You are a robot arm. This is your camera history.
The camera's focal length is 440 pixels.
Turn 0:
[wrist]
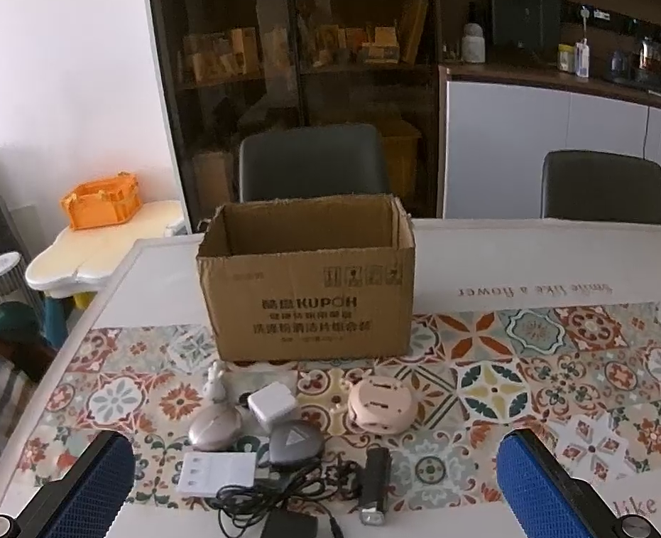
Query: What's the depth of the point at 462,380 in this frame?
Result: 18.8 inches
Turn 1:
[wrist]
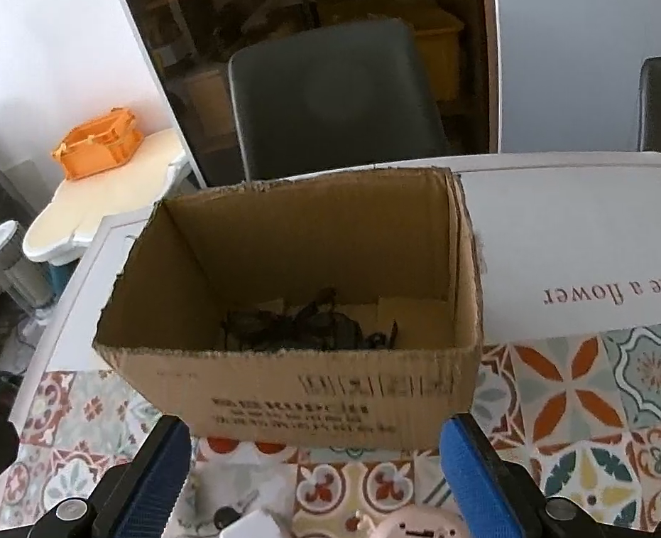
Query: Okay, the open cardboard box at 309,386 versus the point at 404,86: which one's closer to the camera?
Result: the open cardboard box at 309,386
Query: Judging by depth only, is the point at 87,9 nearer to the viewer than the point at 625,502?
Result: no
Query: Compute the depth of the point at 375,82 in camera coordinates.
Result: 31.0 inches
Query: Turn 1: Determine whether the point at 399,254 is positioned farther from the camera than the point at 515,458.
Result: yes
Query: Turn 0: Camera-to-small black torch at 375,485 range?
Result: 13.5 inches
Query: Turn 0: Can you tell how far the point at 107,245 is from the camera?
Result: 56.0 inches
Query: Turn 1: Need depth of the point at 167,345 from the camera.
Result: 12.8 inches
